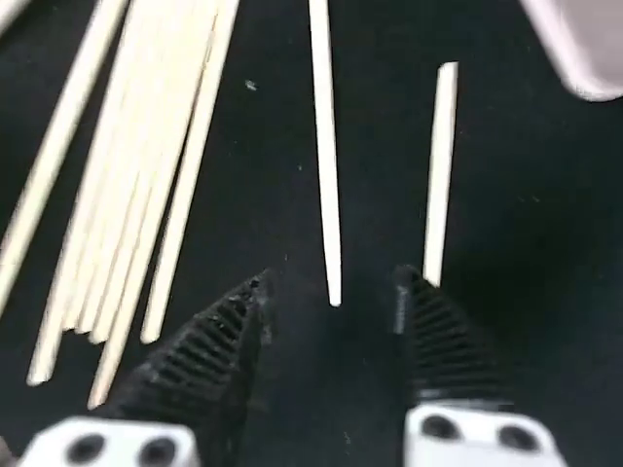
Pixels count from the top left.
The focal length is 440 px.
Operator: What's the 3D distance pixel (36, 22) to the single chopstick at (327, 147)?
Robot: about 10.7 cm
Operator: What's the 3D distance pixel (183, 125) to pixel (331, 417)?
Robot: about 14.1 cm
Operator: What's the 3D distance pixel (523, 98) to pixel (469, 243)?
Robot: about 5.7 cm
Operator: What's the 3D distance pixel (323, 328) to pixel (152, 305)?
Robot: about 7.1 cm
